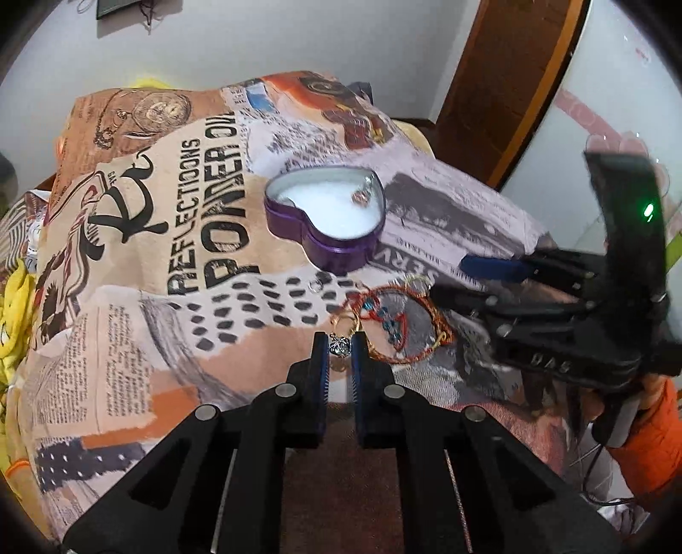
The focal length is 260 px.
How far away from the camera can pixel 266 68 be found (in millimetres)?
987

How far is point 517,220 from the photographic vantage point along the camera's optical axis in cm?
27.0

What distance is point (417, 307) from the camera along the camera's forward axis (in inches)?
6.92

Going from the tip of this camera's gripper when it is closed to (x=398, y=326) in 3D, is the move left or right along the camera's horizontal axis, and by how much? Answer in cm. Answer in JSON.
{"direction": "right", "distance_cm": 3.7}

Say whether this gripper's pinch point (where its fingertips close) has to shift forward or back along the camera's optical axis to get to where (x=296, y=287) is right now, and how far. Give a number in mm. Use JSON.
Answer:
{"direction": "forward", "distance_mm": 48}

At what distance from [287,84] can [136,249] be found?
584 millimetres

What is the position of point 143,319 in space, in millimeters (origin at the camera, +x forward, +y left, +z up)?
(116, 113, -26)

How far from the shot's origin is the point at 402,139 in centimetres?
38.2

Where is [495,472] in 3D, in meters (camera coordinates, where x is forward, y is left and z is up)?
(0.041, -0.038, -0.048)

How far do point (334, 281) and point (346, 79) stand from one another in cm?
160.7

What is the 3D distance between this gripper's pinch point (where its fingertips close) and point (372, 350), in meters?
0.030

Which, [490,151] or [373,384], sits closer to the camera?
[373,384]

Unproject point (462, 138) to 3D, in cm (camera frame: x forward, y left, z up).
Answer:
(166.9, -93.4, 105.2)

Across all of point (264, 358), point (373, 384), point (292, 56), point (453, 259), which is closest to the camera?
point (373, 384)

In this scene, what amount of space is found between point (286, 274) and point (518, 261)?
0.171 meters

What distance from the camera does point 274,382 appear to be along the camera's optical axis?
0.119 meters

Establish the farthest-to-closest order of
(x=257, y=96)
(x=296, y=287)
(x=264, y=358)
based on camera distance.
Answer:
1. (x=257, y=96)
2. (x=296, y=287)
3. (x=264, y=358)

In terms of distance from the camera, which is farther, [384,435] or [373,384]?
[373,384]

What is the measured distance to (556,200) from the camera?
80.9cm

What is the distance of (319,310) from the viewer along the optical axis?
0.555 feet

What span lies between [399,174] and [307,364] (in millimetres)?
247

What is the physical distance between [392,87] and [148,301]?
1.932 m

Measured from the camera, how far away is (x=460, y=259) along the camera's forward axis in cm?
20.6

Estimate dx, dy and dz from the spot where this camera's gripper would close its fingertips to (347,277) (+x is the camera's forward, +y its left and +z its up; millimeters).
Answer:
(58, -4, 33)

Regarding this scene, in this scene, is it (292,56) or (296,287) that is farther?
(292,56)

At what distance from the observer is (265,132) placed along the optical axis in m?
0.276

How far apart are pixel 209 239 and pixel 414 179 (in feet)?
0.730
